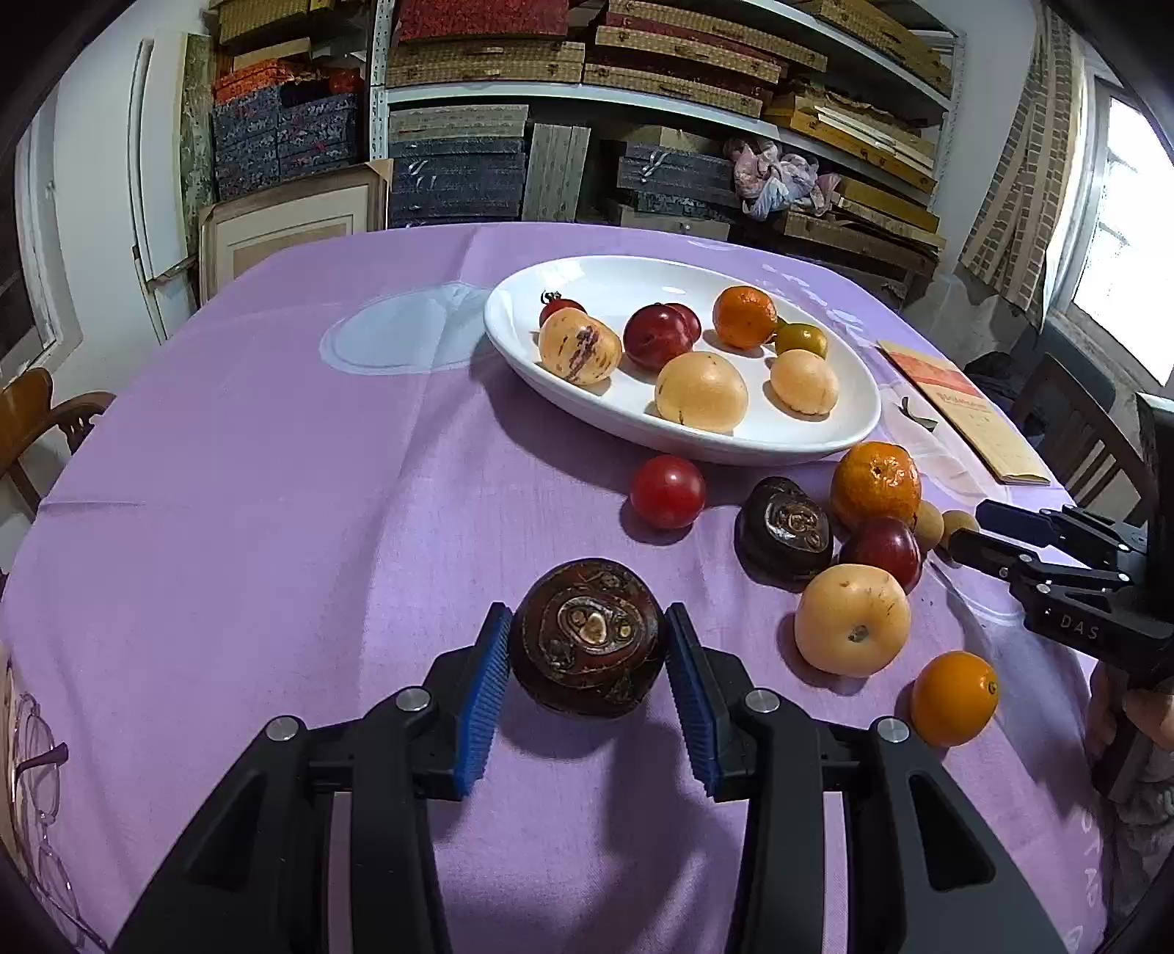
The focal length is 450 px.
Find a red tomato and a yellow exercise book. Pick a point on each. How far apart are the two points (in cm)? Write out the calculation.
Red tomato: at (666, 494), depth ≈ 17.4 cm
Yellow exercise book: at (947, 389), depth ≈ 35.6 cm
Gap in the image plane ≈ 36.5 cm
Depth gap = 35.6 - 17.4 = 18.2 cm
Distance = √(gap in the image plane² + depth gap²) = √(36.5² + 18.2²) = 40.8 cm
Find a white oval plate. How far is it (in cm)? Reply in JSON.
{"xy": [609, 286], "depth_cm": 33.7}
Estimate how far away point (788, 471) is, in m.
0.228
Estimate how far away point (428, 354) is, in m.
0.274
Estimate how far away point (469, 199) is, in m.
1.068
